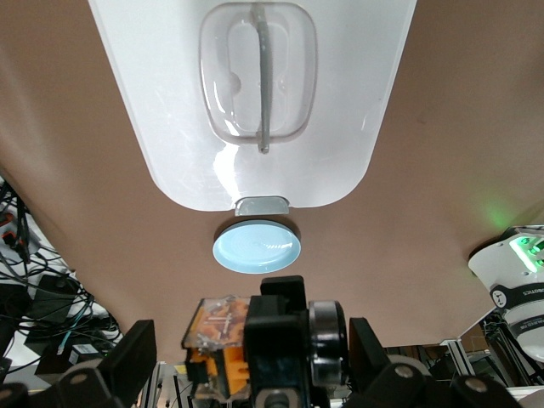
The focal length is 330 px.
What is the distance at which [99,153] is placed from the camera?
50.4 cm

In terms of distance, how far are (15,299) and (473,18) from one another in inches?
42.61

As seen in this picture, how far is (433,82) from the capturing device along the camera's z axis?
453 millimetres

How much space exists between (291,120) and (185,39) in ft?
0.374

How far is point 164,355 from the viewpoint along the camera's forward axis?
1.198m

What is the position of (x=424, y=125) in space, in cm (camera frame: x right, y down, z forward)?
(23.3, -12.4, 50.5)

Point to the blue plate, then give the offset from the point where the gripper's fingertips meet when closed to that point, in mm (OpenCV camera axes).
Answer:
[256,246], offset (-27, 28, 543)

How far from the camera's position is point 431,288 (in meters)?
0.919

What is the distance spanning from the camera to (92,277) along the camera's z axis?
30.33 inches

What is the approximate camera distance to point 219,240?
2.211ft

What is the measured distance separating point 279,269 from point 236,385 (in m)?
0.633

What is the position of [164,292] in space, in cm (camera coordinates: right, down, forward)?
(-28.1, 22.5, 84.4)

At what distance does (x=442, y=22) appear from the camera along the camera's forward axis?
1.303ft

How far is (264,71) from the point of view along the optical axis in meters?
0.266

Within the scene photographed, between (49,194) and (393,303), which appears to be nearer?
(49,194)

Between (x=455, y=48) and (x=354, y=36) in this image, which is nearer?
(x=354, y=36)

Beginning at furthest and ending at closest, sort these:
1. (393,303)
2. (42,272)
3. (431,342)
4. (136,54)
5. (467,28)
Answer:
(431,342) > (393,303) > (42,272) > (467,28) > (136,54)

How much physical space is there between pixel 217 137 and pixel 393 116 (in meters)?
0.298
